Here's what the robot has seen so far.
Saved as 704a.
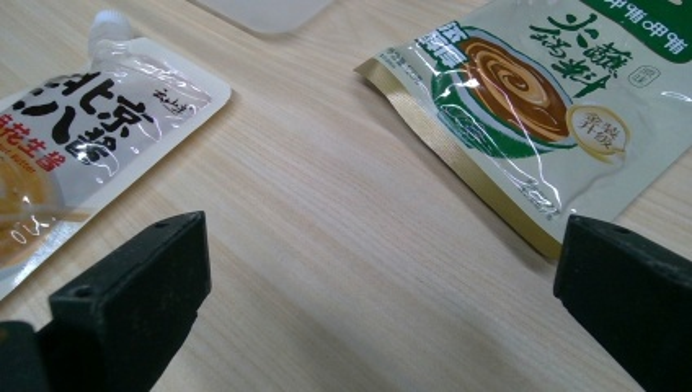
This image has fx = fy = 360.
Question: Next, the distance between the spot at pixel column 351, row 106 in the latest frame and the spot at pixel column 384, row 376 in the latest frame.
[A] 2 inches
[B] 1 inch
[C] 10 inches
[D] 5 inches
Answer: [D]

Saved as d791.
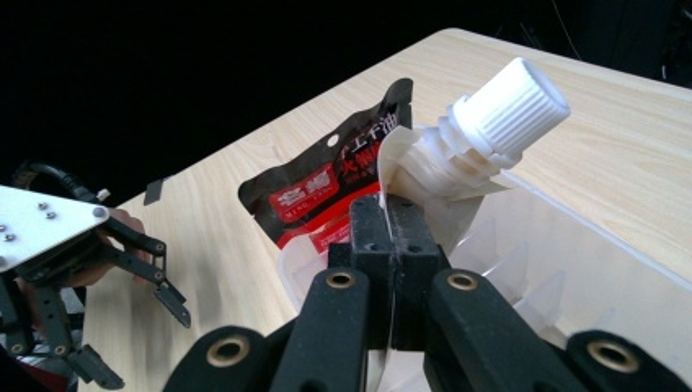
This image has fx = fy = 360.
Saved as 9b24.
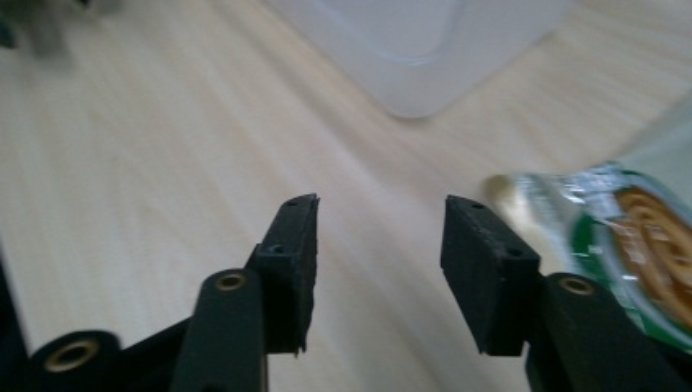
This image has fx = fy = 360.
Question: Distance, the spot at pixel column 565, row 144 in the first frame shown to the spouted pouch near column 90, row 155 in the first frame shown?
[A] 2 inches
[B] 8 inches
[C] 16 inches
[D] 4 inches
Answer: [B]

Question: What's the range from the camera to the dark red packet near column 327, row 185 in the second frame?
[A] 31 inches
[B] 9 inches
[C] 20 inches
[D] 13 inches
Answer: [B]

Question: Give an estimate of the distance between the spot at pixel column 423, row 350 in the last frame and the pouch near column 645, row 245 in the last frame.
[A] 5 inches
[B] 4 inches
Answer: [B]

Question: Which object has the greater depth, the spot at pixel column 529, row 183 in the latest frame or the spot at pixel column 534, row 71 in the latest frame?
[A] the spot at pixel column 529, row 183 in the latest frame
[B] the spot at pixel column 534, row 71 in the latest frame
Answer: [B]

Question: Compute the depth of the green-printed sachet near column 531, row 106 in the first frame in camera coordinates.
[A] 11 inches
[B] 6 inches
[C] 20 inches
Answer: [B]

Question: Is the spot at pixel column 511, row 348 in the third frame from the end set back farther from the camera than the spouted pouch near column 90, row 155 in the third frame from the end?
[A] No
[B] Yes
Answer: [A]

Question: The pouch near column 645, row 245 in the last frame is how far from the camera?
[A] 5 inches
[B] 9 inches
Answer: [A]

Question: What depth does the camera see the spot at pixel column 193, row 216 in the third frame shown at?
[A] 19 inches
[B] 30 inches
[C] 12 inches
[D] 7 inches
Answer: [D]

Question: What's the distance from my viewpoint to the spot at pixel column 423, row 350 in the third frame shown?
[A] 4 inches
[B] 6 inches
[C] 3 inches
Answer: [B]

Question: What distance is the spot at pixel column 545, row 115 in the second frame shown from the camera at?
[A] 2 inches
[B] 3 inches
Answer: [B]

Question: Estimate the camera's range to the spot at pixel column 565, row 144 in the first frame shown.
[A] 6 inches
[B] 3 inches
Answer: [A]

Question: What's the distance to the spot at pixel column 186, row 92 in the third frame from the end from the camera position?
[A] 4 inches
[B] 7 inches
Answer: [B]

